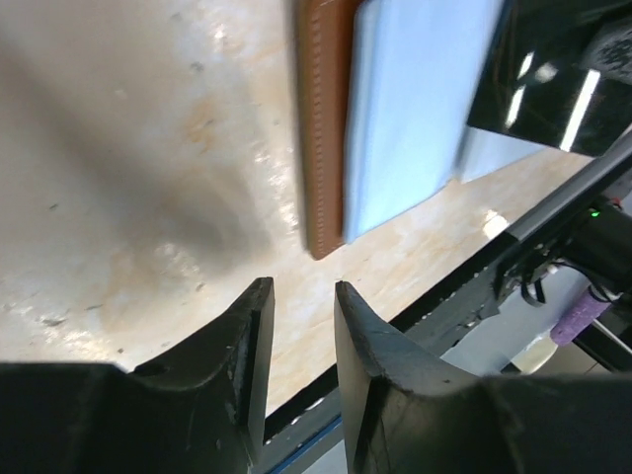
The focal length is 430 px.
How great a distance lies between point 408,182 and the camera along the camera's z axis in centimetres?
17.5

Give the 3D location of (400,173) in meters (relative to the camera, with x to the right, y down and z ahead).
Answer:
(0.032, -0.025, 0.166)

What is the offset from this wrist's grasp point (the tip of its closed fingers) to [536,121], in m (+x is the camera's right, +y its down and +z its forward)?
(0.088, -0.062, 0.012)

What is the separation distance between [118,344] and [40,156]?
0.250ft

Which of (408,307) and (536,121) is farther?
(408,307)

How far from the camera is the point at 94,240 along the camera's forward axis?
4.42 inches

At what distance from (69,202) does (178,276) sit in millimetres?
47

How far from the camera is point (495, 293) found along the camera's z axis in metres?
0.391

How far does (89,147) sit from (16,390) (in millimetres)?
78

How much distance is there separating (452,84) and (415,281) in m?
0.152

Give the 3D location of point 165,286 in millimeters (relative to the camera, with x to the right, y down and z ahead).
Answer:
(-50, 17, 140)

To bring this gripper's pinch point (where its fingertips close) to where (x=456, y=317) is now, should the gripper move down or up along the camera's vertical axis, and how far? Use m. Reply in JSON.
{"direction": "down", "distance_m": 0.051}

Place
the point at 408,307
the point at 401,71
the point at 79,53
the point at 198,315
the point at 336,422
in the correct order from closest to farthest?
the point at 79,53 < the point at 401,71 < the point at 198,315 < the point at 408,307 < the point at 336,422

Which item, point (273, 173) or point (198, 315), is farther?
point (198, 315)

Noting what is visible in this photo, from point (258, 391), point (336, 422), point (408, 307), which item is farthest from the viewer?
point (336, 422)

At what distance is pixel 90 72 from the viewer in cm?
8.7

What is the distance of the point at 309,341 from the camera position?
23.5cm

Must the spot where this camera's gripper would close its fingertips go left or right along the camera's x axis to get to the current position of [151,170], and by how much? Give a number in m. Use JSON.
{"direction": "left", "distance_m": 0.038}

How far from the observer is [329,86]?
122 millimetres

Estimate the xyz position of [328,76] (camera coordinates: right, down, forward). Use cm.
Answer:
(0.3, -4.5, 11.9)

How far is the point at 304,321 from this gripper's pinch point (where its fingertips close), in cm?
7.1

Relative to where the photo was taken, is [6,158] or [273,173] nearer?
[6,158]

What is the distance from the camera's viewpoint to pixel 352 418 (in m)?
0.093

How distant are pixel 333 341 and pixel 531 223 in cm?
20.1

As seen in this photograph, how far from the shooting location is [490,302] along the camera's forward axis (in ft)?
1.300

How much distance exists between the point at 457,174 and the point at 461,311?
0.203 metres

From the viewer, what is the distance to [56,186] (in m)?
0.097
